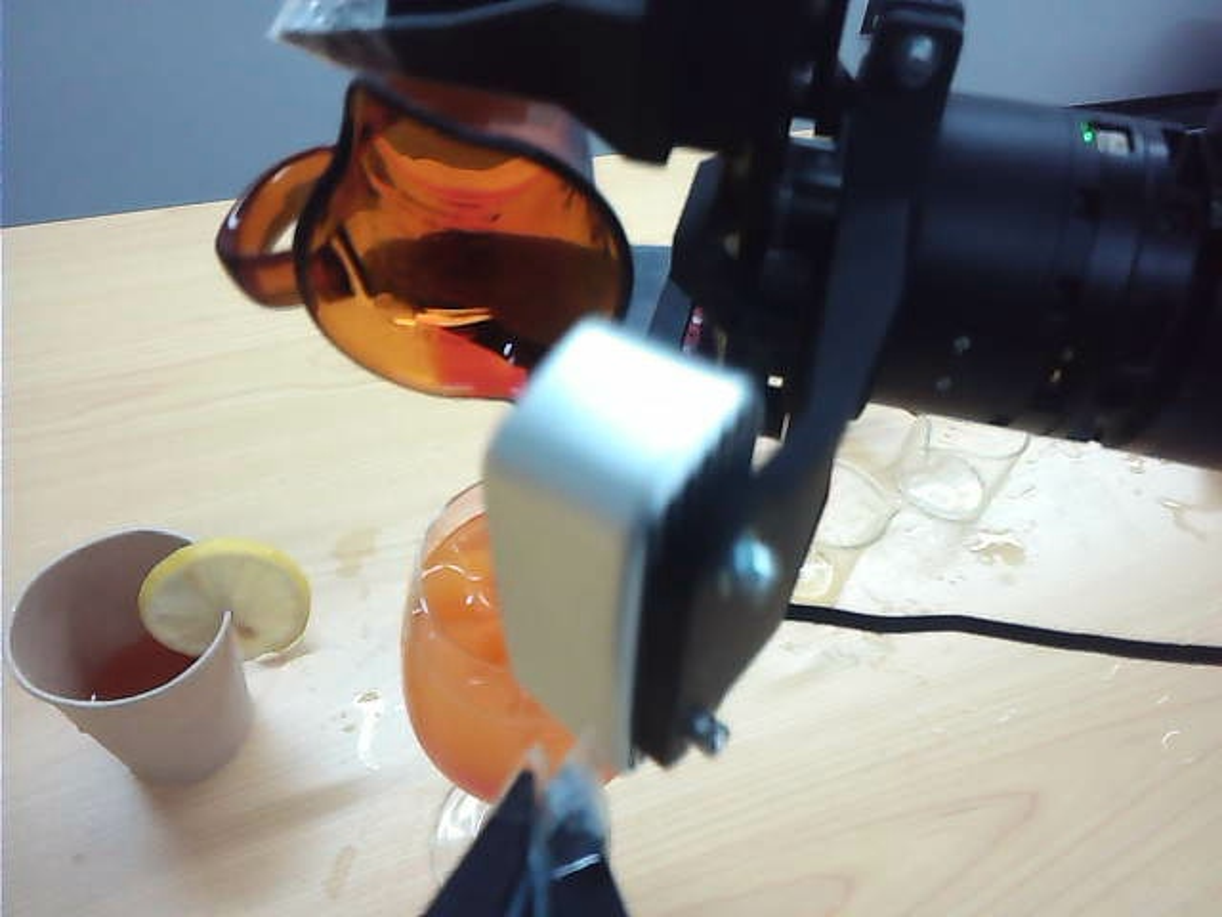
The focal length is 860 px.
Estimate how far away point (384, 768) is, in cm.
38.0
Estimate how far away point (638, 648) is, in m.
0.097
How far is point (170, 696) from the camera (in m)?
0.304
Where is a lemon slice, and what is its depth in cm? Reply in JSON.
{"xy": [210, 577], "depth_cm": 31.5}
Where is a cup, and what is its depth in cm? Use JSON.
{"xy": [167, 711], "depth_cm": 30.9}
